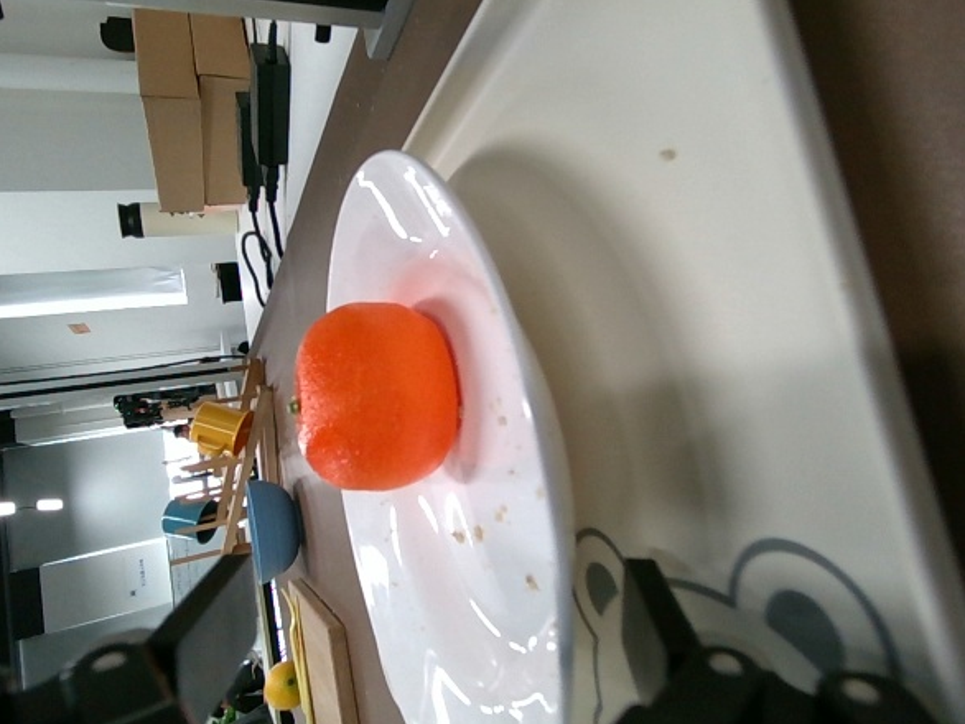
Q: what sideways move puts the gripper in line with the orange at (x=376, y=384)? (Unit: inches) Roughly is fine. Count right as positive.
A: -1
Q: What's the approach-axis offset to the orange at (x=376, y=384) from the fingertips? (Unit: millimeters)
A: 48
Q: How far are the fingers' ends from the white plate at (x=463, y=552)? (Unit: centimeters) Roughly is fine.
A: 8
